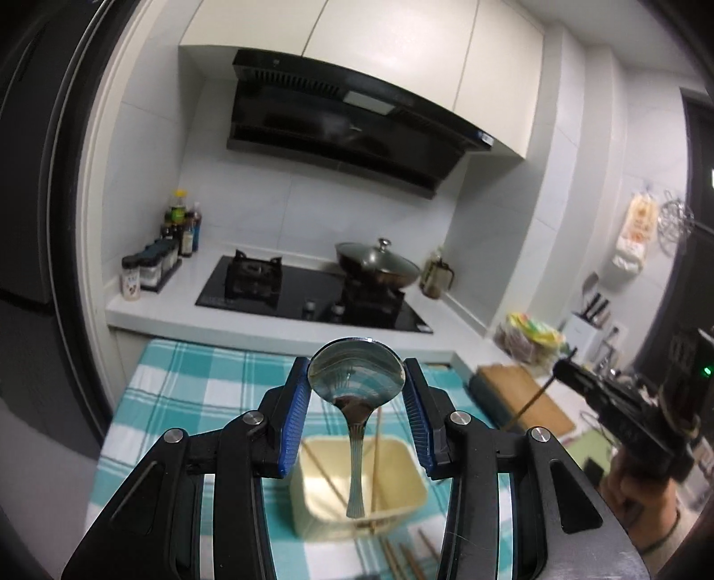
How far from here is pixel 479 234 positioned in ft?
3.57

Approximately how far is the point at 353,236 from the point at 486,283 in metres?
0.61

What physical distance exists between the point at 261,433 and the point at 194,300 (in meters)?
0.73

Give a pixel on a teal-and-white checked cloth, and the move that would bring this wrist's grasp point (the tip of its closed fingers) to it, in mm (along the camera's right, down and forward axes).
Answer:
(179, 393), offset (-352, 162, 318)

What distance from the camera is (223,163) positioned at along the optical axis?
926 mm

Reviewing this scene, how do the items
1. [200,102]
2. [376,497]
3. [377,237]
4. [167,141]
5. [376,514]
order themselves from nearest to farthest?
[376,514]
[376,497]
[167,141]
[200,102]
[377,237]

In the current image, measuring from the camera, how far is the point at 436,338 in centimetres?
87.9

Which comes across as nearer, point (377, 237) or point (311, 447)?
point (311, 447)

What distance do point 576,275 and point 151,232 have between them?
1527 millimetres

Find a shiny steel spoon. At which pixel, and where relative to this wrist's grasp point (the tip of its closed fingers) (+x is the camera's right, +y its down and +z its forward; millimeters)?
(356, 384), offset (1, 0, -28)

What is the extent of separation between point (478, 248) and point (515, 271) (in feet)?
0.76

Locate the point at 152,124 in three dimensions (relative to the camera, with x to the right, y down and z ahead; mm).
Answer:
(-571, -485, 506)

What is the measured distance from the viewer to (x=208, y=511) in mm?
265

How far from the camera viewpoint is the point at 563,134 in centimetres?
69.0

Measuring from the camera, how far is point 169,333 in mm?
563

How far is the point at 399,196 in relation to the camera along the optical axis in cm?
117.8

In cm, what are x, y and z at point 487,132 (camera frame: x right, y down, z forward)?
(46.4, -56.9, 76.0)

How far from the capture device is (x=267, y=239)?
111.4cm

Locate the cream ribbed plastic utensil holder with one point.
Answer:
(404,504)
